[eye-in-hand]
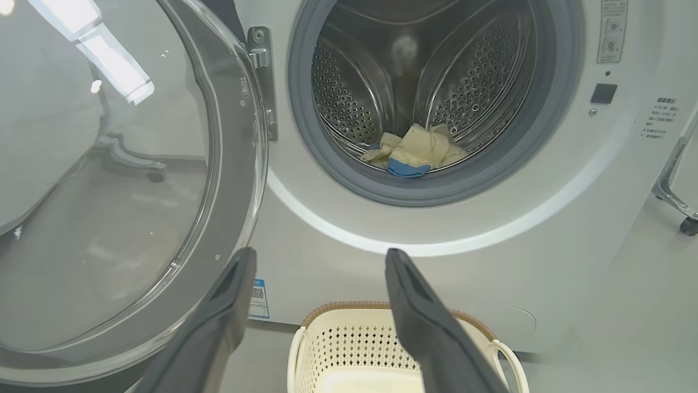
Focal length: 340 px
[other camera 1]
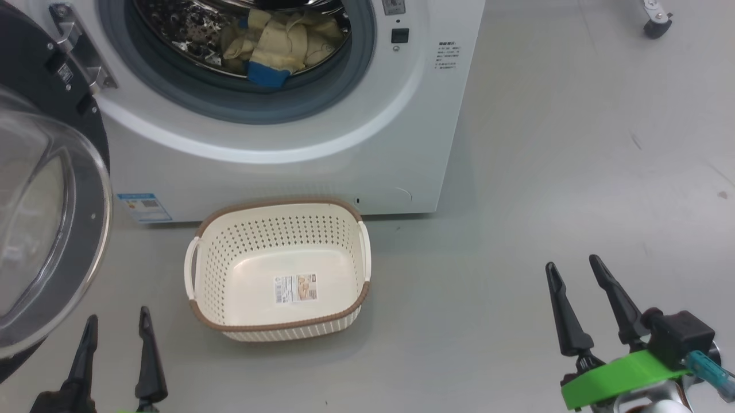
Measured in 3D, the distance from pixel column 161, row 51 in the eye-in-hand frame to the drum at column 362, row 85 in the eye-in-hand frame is 56.3cm.
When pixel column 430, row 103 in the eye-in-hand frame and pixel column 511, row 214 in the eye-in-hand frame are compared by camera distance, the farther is pixel column 430, row 103 in the eye-in-hand frame.
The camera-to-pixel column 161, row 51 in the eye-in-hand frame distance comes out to 24.9cm.
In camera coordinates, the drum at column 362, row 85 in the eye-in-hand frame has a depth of 76.7cm.
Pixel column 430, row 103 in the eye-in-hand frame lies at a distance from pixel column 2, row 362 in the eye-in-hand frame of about 78.8cm.
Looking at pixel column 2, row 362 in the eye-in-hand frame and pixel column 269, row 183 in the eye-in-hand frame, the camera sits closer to pixel column 2, row 362 in the eye-in-hand frame.
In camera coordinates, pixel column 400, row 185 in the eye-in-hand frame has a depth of 50.5cm.
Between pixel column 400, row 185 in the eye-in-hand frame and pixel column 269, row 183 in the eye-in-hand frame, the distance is 19.0cm.
